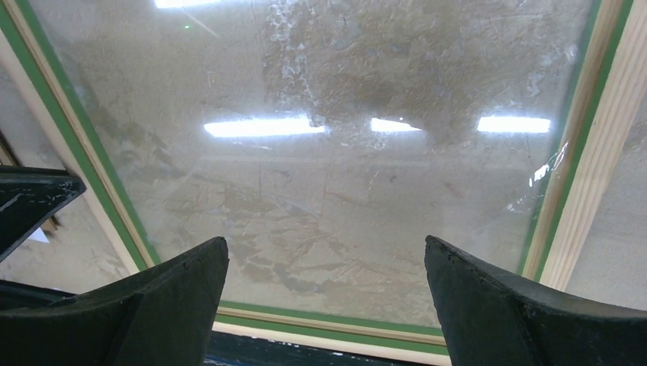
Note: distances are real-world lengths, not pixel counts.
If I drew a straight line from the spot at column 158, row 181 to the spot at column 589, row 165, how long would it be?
277 millimeters
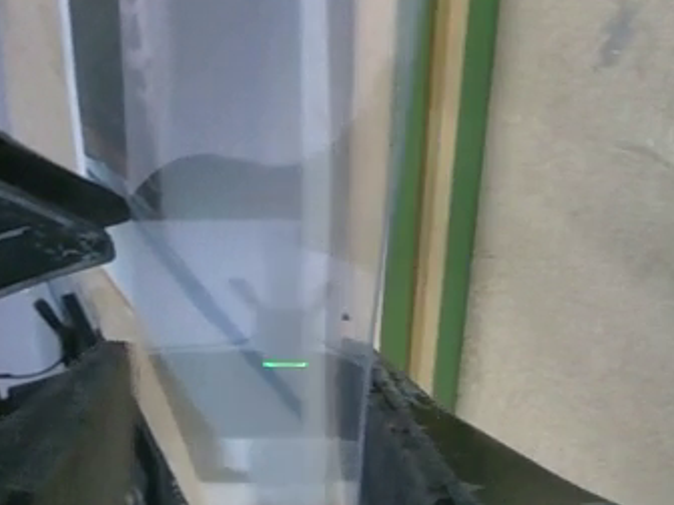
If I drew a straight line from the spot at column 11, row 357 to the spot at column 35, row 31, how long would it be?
442 millimeters
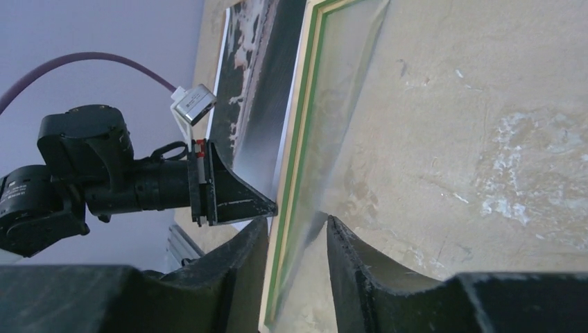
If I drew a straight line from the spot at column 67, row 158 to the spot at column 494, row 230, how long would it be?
363 millimeters
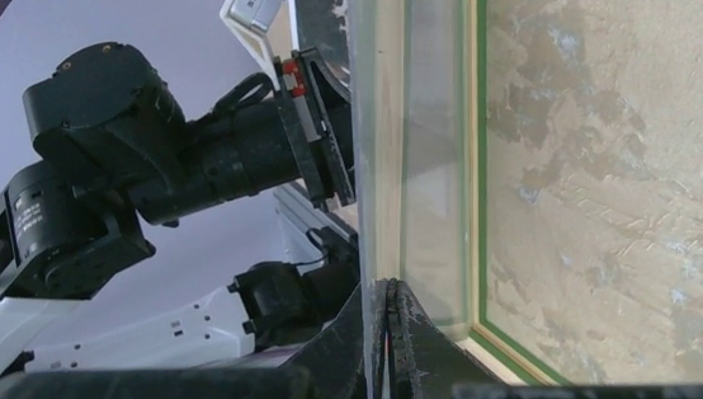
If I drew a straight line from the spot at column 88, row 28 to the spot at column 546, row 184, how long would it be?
616 millimeters
